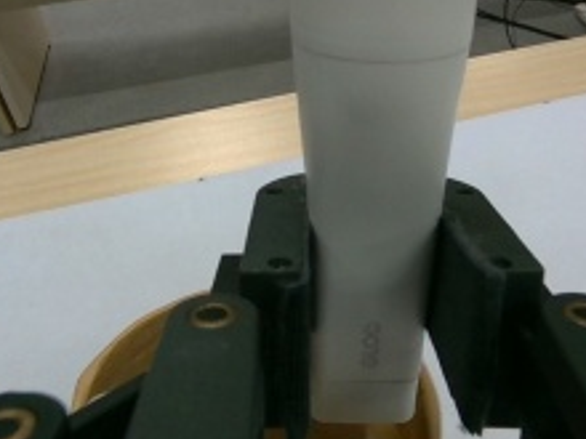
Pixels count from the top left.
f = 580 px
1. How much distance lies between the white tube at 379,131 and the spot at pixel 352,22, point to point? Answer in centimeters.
1.3 centimeters
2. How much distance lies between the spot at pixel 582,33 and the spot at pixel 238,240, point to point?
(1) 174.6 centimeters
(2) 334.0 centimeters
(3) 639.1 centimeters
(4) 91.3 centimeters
1
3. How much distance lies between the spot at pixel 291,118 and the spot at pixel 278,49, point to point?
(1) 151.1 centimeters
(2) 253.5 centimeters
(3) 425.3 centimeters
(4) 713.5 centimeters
1
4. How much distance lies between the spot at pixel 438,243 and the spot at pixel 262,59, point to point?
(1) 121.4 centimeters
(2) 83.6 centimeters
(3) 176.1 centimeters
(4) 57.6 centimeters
3
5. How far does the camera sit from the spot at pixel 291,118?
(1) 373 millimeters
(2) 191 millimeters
1
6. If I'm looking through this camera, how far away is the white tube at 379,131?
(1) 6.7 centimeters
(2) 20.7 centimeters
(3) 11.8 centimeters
1
